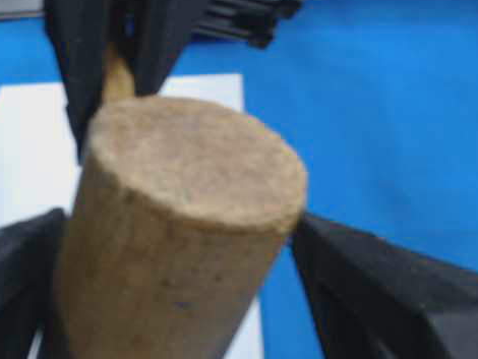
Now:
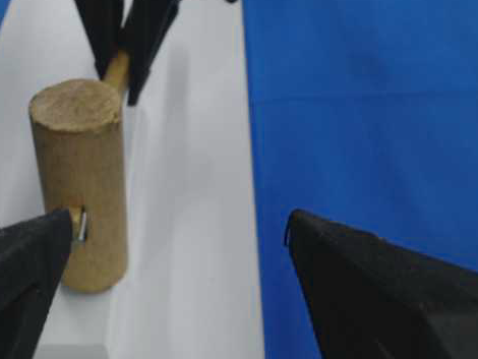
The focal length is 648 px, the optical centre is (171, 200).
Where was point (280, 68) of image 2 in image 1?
hidden
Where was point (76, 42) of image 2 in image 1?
[62, 162]
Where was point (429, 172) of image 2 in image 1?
hidden
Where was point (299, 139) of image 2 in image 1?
hidden
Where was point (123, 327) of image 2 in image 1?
out of view
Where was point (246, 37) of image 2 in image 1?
hidden
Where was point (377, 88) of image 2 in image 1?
[401, 226]
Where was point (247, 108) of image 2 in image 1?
hidden
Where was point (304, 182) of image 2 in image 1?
hidden
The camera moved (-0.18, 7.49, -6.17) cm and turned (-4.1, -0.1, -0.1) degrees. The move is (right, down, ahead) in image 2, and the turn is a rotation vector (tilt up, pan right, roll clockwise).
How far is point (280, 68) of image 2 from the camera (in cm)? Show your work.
Match in image 1: hidden, so can't triangulate
Depth: about 54.1 cm
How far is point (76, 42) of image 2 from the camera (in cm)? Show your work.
Match in image 1: (62, 162)
Lens distortion: small
Without the rotation = (62, 162) rotated by (4.1, 0.1, 0.1) degrees = (63, 115)
Parallax in y = 115 - 42 = 73 px
Pixels from centre = 115 - 200 = -85 px
Depth = (focal length * move down - pixels from centre * move ahead) / parallax = (648 * 7.49 - (-85) * (-6.17)) / 73 = (4853.52 - 524.45) / 73 = 4329.07 / 73 = 59.3 cm
